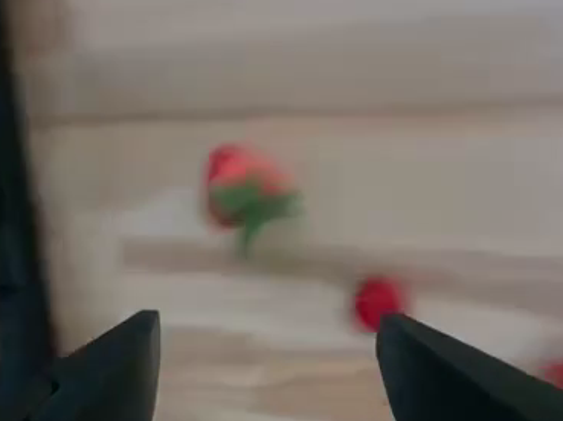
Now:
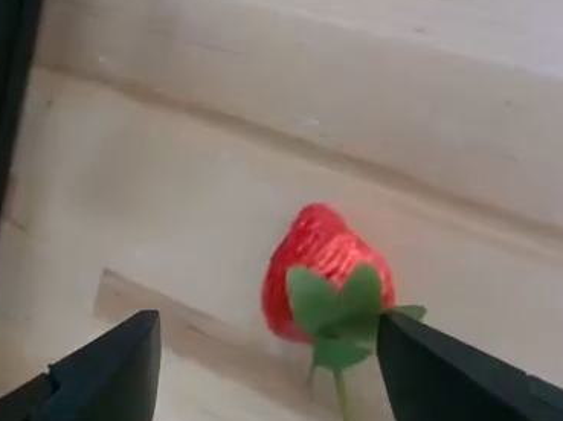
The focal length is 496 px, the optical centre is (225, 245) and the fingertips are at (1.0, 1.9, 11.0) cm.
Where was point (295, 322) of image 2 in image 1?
[220, 217]
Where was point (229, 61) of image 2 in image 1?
[142, 82]
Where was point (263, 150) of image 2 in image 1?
[185, 125]
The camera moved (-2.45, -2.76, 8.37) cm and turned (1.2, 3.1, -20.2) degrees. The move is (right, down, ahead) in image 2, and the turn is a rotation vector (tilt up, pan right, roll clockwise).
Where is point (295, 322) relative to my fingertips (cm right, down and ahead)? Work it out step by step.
Same point in image 1: (220, 217)
Lens distortion: small
Corrected for the turn = (220, 217) rotated by (-1.2, -3.1, 20.2) degrees = (202, 222)
Shift in y = 222 - 322 = -100 px
Pixels from centre = 222 - 245 = -23 px
Depth = (focal length * move down - pixels from centre * move ahead) / shift = (496 * (-2.76) - (-23) * 8.37) / (-100) = (-1368.96 - (-192.51)) / (-100) = -1176.45 / (-100) = 11.8 cm
Right of the camera = (x - centre x) * depth / focal length = (295 - 225) * 11.8 / 496 = 1.7 cm
Down from the camera = (y - centre y) * depth / focal length = (322 - 245) * 11.8 / 496 = 1.8 cm
Offset = (right, down, depth) - fingertips = (1.7, 1.8, 11.8) - (1.0, 1.9, 11.0) = (0.7, -0.1, 0.8) cm
Is that point where the fingertips would close? maybe
